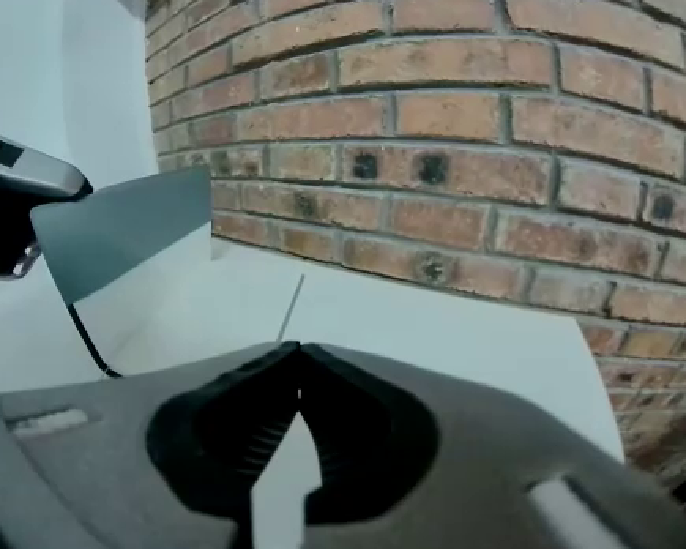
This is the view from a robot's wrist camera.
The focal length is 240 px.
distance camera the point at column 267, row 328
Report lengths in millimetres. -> 246 millimetres
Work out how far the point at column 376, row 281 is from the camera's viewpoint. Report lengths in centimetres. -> 33.6 centimetres
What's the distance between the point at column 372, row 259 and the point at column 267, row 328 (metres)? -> 0.166 metres
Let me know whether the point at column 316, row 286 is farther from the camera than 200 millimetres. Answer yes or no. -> yes
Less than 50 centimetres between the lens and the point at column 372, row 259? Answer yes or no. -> yes
